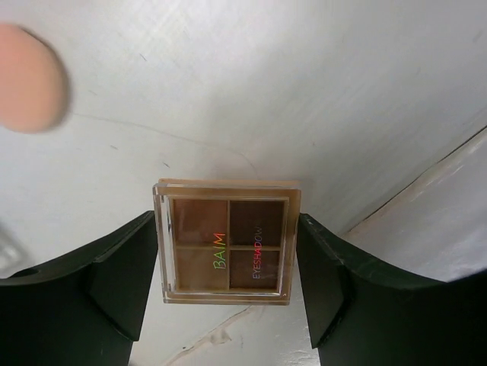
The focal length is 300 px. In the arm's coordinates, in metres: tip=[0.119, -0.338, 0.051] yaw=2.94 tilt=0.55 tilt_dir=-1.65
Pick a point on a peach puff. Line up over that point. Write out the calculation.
Peach puff: at (27, 76)
Going straight down, the gripper lands at: (227, 219)
Offset right in the image ≈ -0.118 m
Offset up in the image ≈ 0.069 m
Image right, in the arm's axes = (cos(yaw), sin(yaw)) = (cos(2.94), sin(2.94)) = (-0.980, 0.200)
Image up, in the arm's axes = (-sin(yaw), cos(yaw)) = (-0.200, -0.980)
Move = offset right * image right + offset up * image up = -0.118 * (-0.980, 0.200) + 0.069 * (-0.200, -0.980) = (0.102, -0.091) m
New position = tip + move = (0.119, -0.338) + (0.102, -0.091) = (0.221, -0.429) m
Length of the move = sqrt(0.102^2 + (-0.091)^2) = 0.137 m
Lined up to begin with (within 0.02 m)? 0.137 >= 0.02, so no
